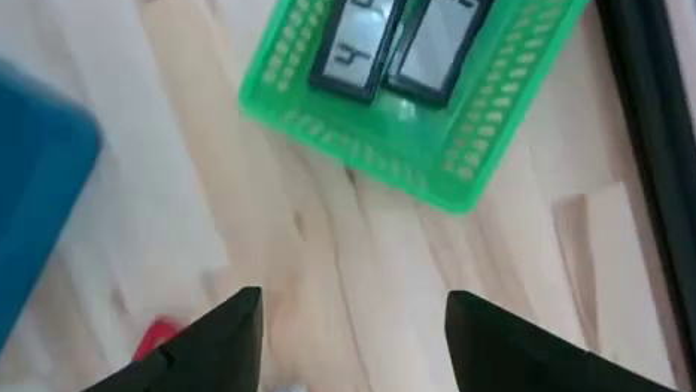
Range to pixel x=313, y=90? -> about 26.0 cm
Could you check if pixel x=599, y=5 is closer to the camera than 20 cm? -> no
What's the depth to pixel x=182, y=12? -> about 26.3 cm
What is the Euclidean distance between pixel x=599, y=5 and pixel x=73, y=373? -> about 36.3 cm
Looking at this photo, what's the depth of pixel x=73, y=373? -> about 28.1 cm
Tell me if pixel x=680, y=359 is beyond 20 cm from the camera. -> yes
